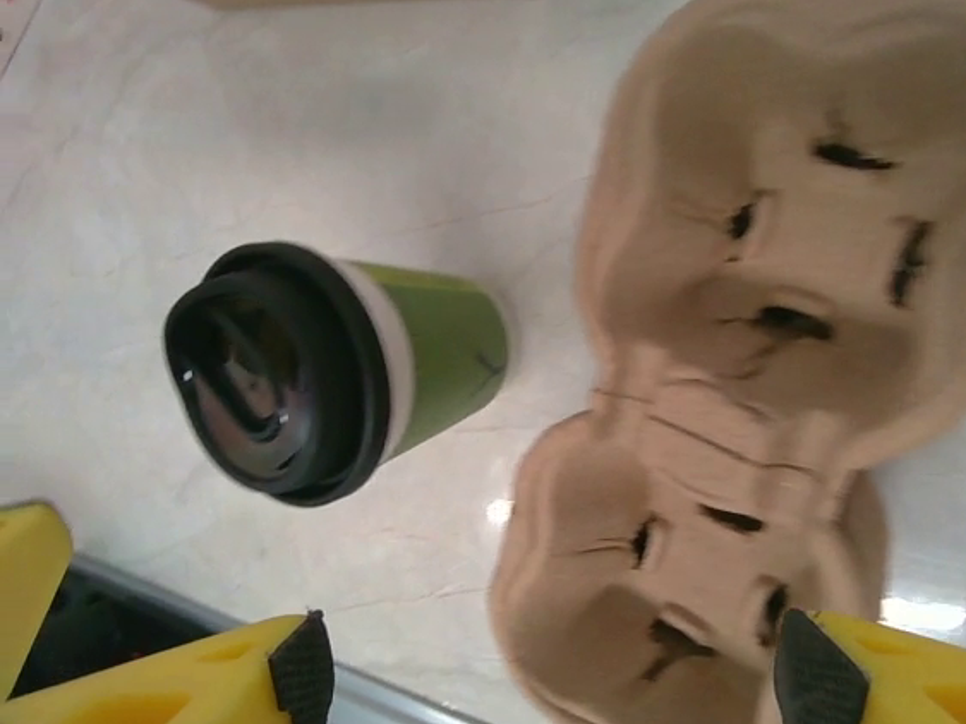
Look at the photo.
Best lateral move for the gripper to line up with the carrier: right.
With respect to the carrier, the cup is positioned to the left in the frame.
